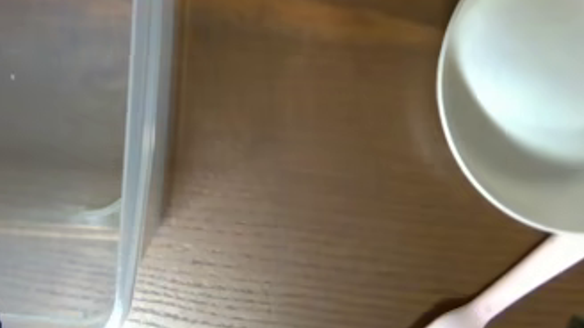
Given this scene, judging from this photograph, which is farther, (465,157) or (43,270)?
(43,270)

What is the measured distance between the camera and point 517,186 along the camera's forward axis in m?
0.260

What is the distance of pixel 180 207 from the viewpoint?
0.271 m

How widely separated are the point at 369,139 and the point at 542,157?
80 millimetres

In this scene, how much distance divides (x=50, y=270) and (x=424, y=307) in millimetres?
179

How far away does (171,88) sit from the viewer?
0.265 metres

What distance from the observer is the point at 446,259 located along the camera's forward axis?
276 millimetres

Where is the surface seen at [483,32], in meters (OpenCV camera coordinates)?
(0.087, -0.059, 0.263)

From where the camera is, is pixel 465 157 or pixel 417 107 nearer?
pixel 465 157

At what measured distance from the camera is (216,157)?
26.9 centimetres

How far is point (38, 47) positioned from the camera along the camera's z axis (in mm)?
260

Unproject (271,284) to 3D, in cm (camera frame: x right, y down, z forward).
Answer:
(-1.0, 5.7, 27.6)

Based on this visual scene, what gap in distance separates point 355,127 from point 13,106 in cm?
15.9

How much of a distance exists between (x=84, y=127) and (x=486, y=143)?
186mm

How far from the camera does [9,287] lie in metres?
0.273

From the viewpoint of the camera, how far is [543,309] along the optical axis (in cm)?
28.0

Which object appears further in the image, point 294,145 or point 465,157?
point 294,145

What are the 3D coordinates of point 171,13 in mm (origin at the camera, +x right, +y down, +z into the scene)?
(-55, -69, 261)

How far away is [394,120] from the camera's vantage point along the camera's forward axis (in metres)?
0.268

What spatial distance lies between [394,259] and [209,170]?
97mm

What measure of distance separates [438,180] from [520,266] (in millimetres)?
55
